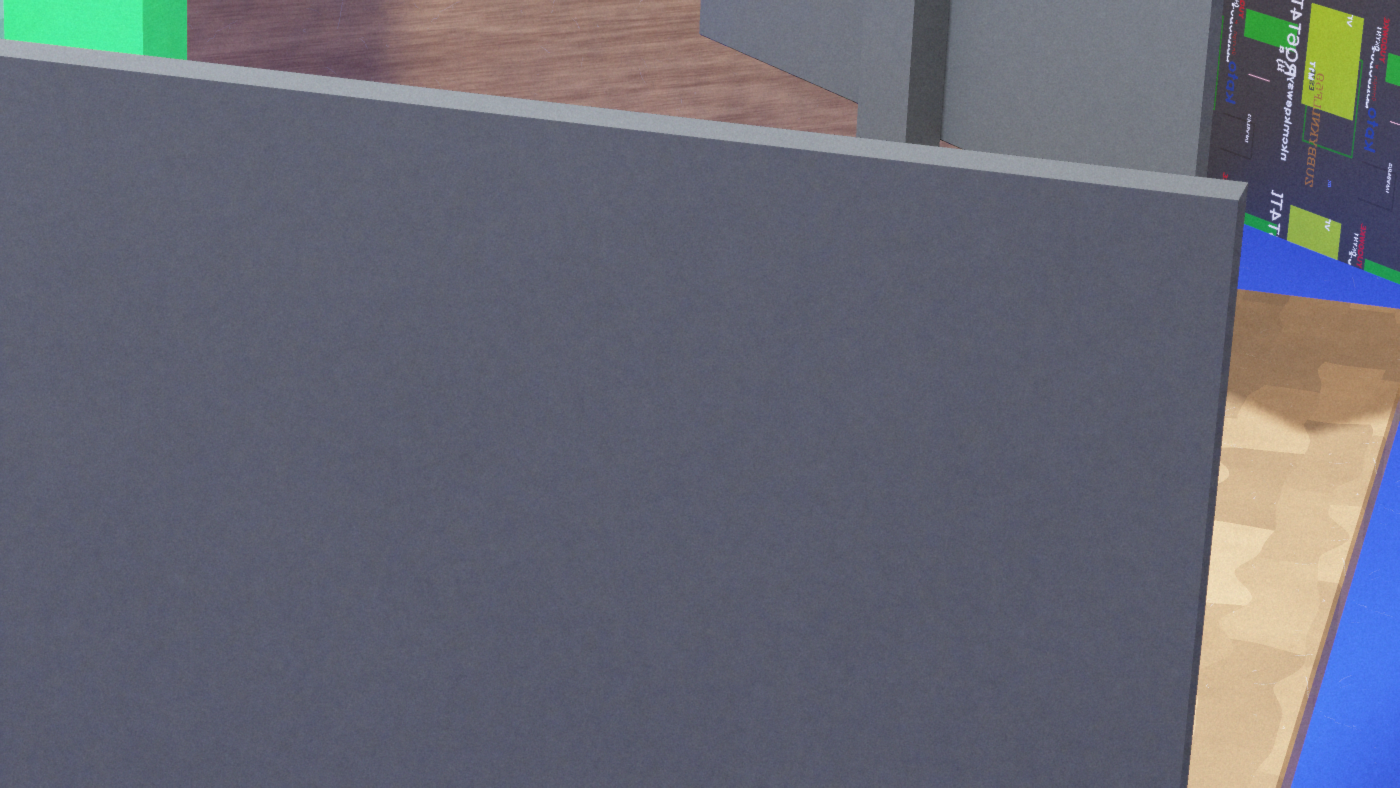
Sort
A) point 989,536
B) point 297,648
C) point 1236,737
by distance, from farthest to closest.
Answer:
point 1236,737
point 297,648
point 989,536

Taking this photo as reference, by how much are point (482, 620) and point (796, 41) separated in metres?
1.20

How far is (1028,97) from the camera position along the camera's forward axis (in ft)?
6.39

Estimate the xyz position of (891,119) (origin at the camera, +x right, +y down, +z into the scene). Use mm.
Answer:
(116, -166, 2029)

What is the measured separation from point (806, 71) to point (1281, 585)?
1.921 ft

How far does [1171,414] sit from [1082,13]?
0.99 metres

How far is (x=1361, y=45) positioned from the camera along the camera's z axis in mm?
5576

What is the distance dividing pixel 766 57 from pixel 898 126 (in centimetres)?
20.3

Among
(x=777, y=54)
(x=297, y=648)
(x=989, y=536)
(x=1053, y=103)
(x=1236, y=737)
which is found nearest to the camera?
(x=989, y=536)

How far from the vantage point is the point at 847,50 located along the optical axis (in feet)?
6.93

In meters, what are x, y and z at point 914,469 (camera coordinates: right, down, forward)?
(0.061, 0.022, 0.955)

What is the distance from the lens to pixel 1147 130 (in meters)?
1.85

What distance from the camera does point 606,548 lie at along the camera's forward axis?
3.250 ft

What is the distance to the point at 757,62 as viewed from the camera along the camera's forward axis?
5.40 m

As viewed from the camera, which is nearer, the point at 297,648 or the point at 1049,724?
the point at 1049,724

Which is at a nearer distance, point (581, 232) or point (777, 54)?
point (581, 232)

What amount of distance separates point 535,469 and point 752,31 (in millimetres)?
1255

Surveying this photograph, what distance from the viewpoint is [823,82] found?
7.032 feet

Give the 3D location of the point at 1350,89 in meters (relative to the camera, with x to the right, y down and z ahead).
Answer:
(1.090, -0.510, 5.613)

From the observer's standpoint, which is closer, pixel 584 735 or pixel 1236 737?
pixel 584 735

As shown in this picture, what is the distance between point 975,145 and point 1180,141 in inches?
7.88

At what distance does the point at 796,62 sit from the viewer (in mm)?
2170

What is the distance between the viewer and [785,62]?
7.158 ft
